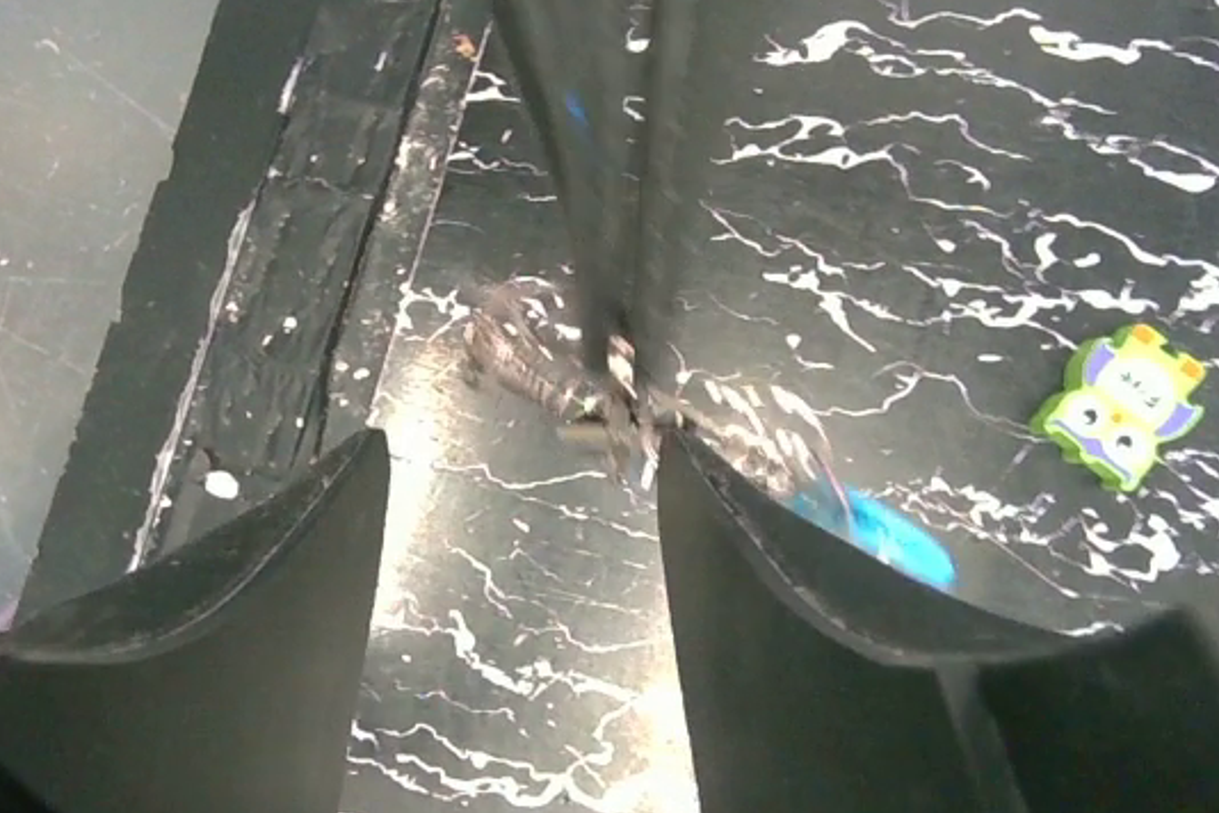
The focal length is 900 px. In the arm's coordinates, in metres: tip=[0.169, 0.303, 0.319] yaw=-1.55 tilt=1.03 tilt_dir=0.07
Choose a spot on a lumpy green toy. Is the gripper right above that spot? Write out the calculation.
Lumpy green toy: at (1119, 405)
Going straight down, the gripper lands at: (572, 473)
Offset right in the image ~ 0.256 m
Offset up in the image ~ 0.032 m
Image right, in the arm's axes = (cos(yaw), sin(yaw)) = (cos(-1.55), sin(-1.55)) = (0.021, -1.000)
Image up, in the arm's axes = (-sin(yaw), cos(yaw)) = (1.000, 0.021)
Move = offset right * image right + offset up * image up = 0.256 * (0.021, -1.000) + 0.032 * (1.000, 0.021) = (0.037, -0.255) m
Goal = tip + move = (0.169, 0.303) + (0.037, -0.255) = (0.206, 0.048) m
Length of the move = sqrt(0.037**2 + (-0.255)**2) = 0.258 m
Lined up (within 0.02 m)? 0.258 >= 0.02, so no
